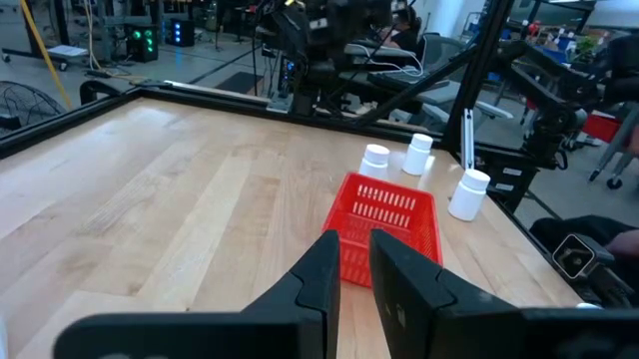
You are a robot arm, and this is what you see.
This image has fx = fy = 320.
In gripper-forward terms, how far away is the basket at column 389, row 207 from the tips in m?
Still 0.286 m.

can u tell if the basket at column 389, row 207 is left or right of gripper
Hmm, right.

